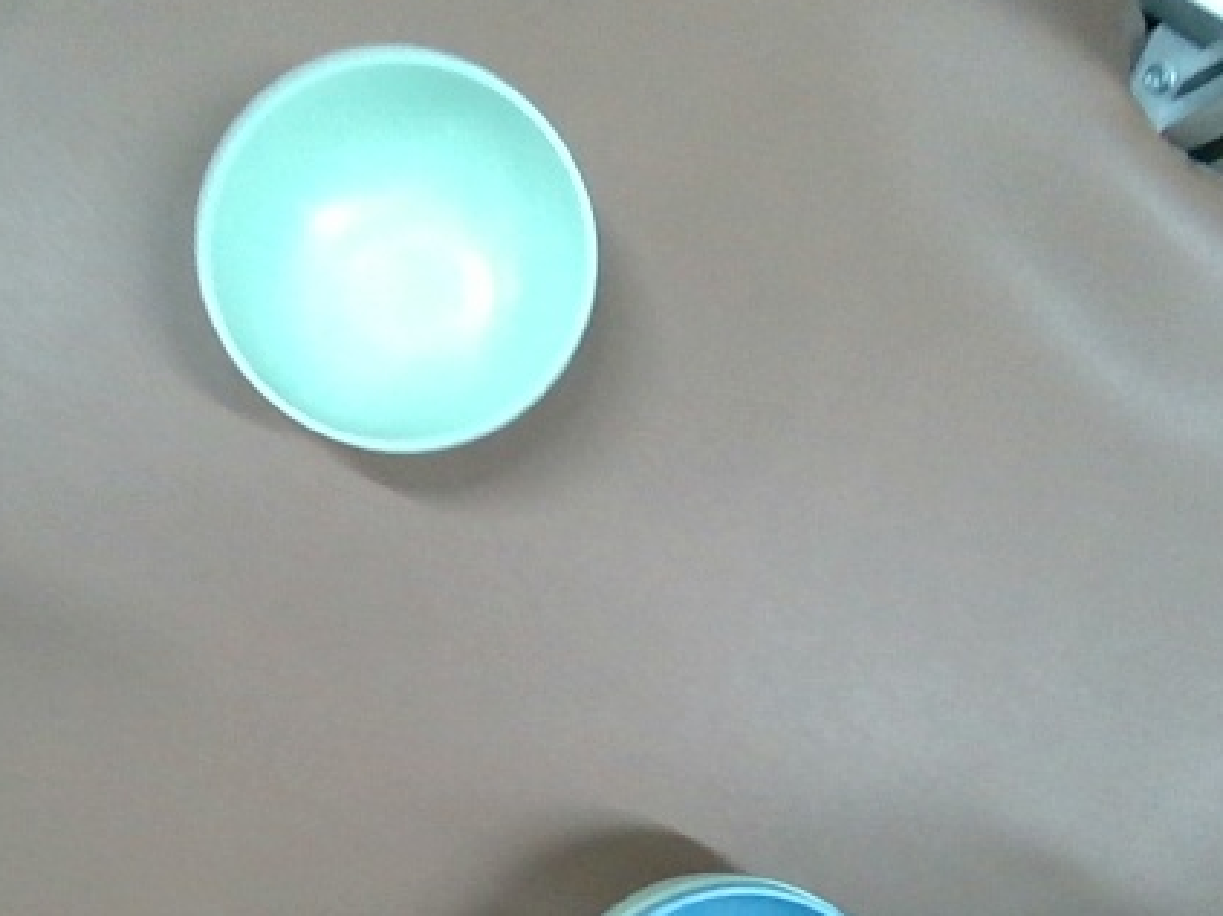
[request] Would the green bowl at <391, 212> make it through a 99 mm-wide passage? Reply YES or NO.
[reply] NO.
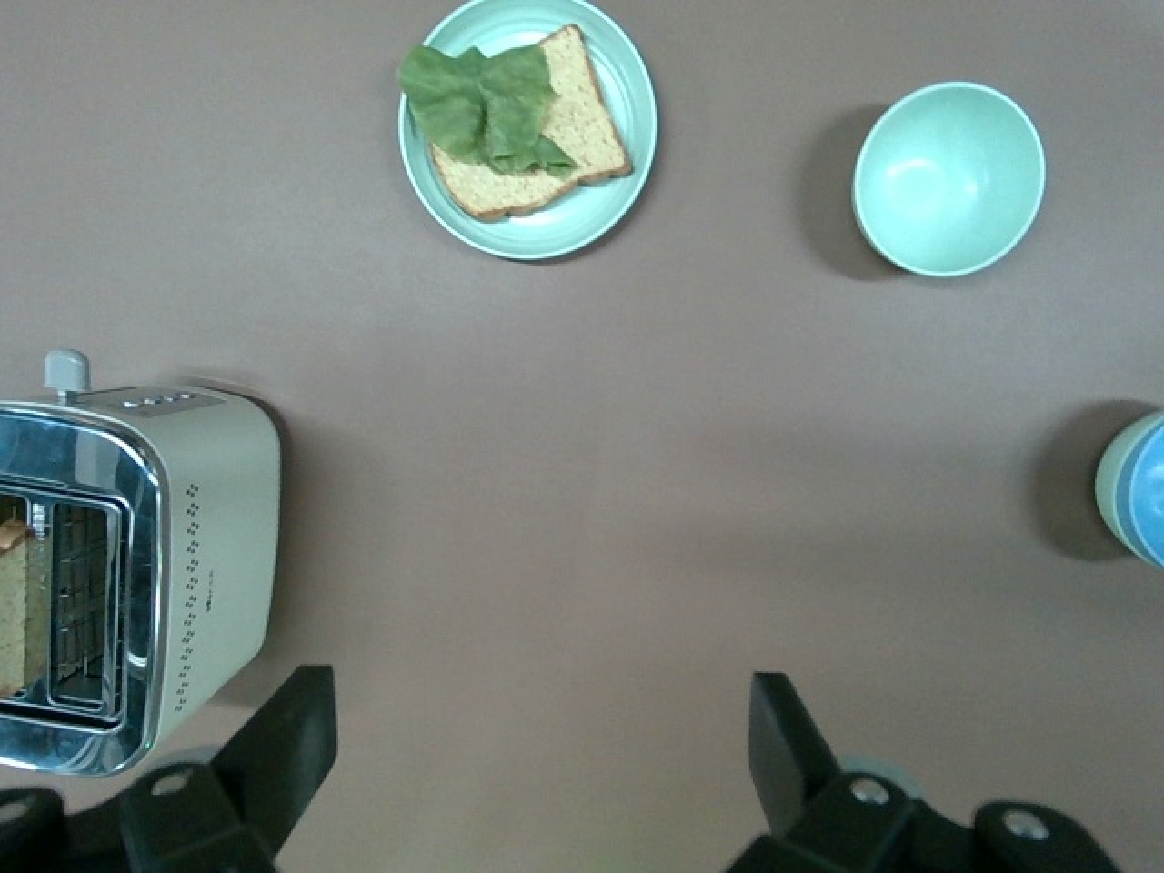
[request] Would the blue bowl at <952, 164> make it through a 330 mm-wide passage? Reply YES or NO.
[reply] YES.
